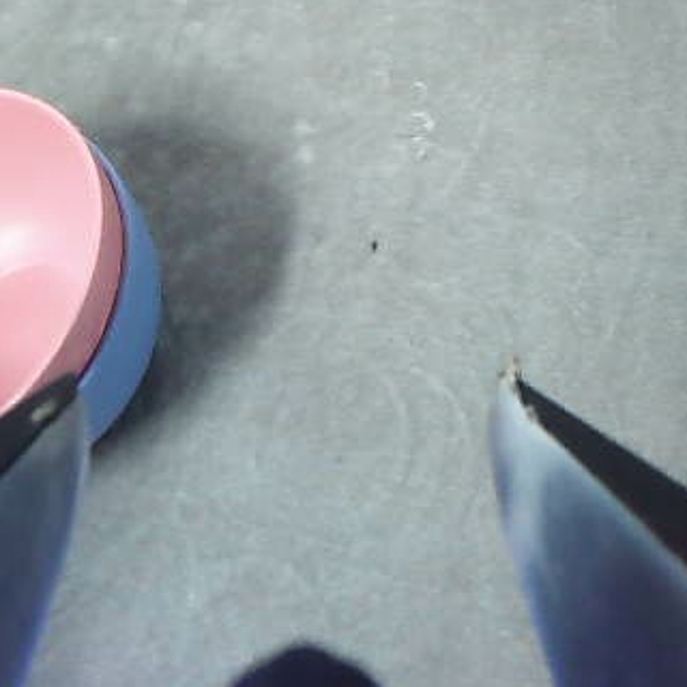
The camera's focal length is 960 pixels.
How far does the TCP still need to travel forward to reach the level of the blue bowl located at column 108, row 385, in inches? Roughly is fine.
Looks like 6 in.
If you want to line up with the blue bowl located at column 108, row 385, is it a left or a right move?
Left, judging by the image.
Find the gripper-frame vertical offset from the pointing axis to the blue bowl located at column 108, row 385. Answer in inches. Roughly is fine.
It's 4 in down.
